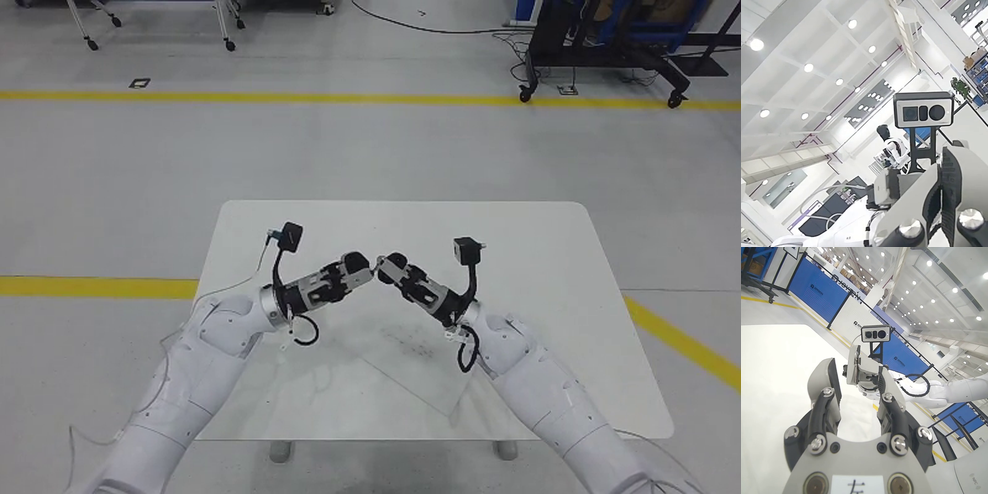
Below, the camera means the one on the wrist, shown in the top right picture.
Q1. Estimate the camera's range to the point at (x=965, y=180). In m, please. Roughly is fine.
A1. 0.09 meters.

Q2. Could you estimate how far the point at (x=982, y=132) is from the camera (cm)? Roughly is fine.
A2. 202 centimeters.

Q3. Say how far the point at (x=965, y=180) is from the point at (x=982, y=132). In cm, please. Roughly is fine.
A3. 218 centimeters.

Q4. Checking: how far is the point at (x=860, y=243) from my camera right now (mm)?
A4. 299 millimeters.

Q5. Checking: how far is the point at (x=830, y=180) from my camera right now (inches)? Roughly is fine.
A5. 228 inches.

